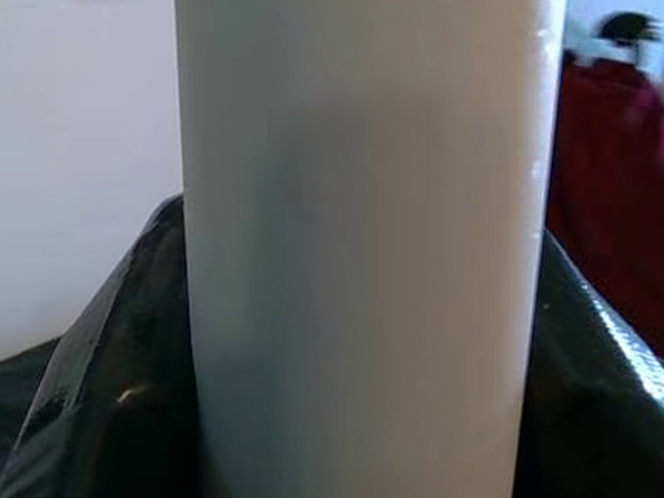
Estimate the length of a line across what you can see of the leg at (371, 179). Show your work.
Physical span ≈ 3.5 cm
Edges: (185, 179), (546, 179)
Apparent span = 546 − 185 = 361 px
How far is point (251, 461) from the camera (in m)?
0.059
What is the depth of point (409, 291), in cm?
5.4
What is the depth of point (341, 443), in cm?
5.5
